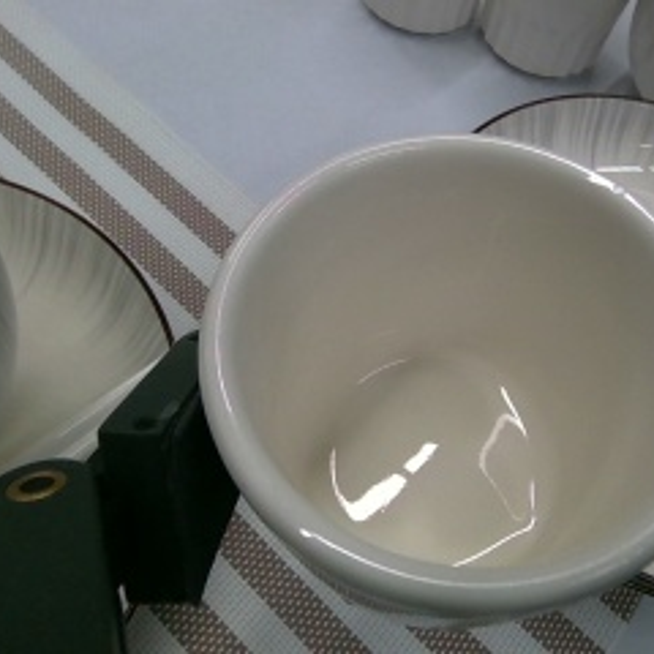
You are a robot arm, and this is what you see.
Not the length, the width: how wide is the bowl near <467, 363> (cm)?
6.3 cm.
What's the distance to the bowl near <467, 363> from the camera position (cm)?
12.1 cm.
